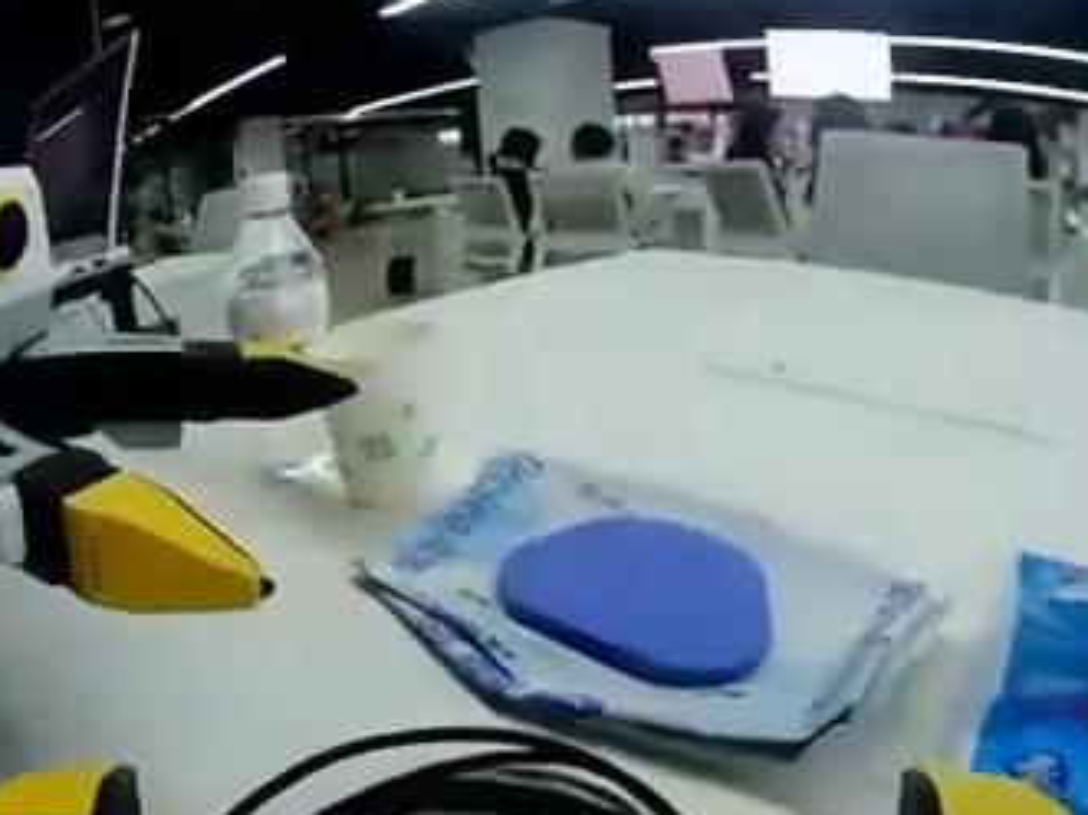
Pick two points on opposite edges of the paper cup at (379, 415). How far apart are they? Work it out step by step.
Physical size ~ 4.9 cm
Edges: (325, 417), (424, 414)
Size in pixels = sqrt((424 - 325)**2 + (417 - 414)**2) = 99 px
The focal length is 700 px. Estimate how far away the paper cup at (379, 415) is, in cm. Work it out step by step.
Depth = focal length * physical size / size in pixels = 700 * 4.9 / 99 = 34.6 cm
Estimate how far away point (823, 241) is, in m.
1.28
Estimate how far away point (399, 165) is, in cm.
482.7
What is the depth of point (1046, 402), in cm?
41.4
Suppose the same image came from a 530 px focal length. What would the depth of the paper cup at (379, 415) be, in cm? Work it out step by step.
Depth = focal length * physical size / size in pixels = 530 * 4.9 / 99 = 26.2 cm
